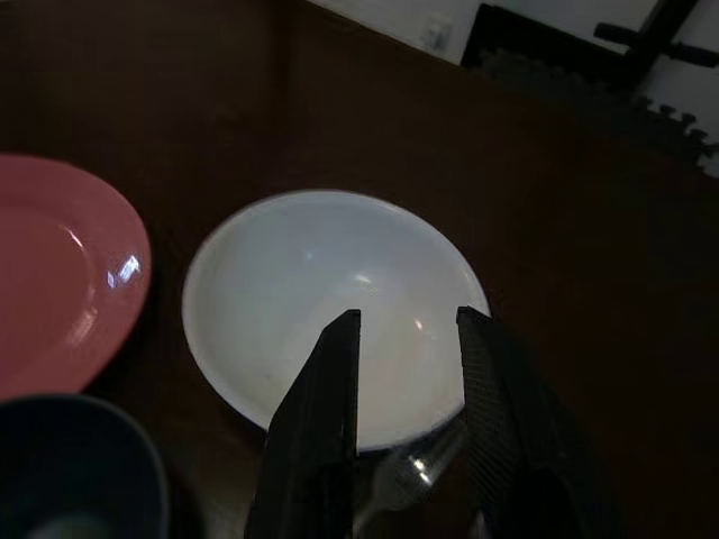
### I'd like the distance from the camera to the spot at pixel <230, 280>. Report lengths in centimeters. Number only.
23.0

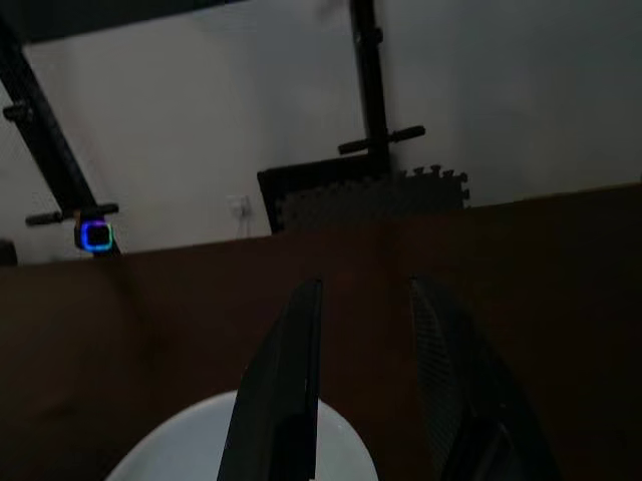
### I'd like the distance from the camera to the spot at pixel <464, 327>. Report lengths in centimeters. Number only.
8.5

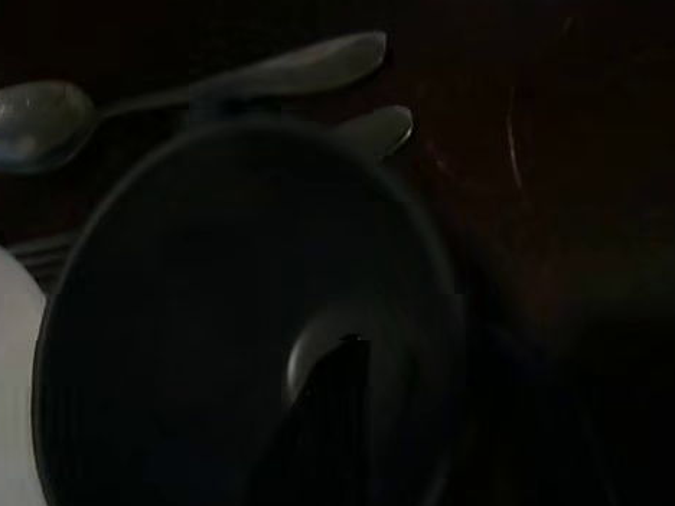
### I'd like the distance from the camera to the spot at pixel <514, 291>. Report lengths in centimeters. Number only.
16.0

